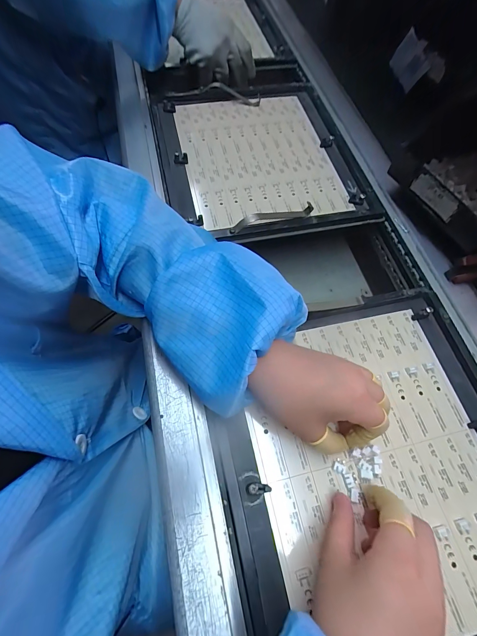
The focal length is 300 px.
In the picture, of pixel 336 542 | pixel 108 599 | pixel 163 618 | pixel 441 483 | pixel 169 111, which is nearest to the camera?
pixel 336 542

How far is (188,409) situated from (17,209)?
0.658 feet

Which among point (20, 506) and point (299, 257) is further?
point (299, 257)

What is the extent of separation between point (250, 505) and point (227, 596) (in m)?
0.06

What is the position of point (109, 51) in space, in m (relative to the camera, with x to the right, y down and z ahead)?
(-0.202, -0.419, 0.476)

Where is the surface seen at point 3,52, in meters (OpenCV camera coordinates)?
(-0.357, -0.404, 0.459)

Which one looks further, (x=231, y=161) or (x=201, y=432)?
(x=231, y=161)

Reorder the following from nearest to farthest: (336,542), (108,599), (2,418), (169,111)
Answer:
(2,418), (336,542), (108,599), (169,111)

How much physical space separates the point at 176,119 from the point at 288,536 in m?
0.58

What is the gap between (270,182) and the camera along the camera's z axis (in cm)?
42.8

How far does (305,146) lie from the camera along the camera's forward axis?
18.31 inches

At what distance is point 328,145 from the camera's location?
1.516ft

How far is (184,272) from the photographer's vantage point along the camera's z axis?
24.8cm

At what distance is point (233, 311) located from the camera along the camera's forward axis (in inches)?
9.56

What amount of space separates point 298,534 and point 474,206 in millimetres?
420

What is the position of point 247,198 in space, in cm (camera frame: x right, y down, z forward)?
(1.2, -16.4, 41.7)

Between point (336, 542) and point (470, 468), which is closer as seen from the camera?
point (336, 542)

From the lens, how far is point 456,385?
308mm

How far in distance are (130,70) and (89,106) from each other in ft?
0.43

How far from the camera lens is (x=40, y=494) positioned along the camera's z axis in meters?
0.20

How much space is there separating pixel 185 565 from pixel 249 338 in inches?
7.09

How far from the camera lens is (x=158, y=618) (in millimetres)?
393

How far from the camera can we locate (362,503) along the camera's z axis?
26.0 cm
